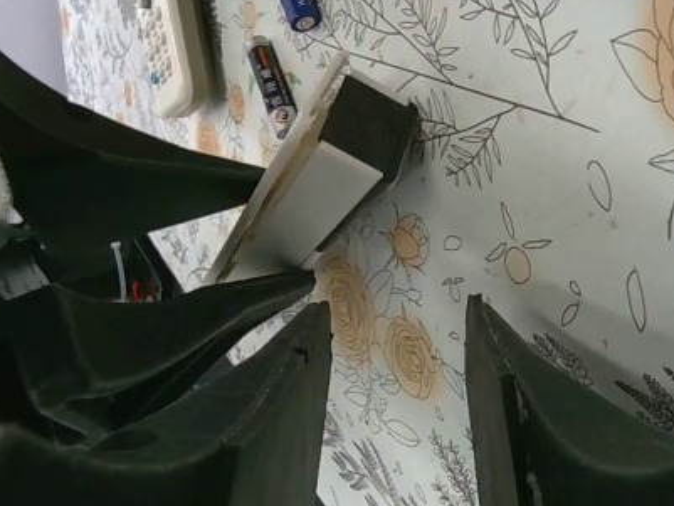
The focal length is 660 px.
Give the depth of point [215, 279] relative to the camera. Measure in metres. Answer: 0.25 m.
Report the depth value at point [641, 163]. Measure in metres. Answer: 0.12 m.
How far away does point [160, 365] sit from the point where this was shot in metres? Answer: 0.17 m.
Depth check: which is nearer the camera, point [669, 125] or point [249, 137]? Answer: Point [669, 125].
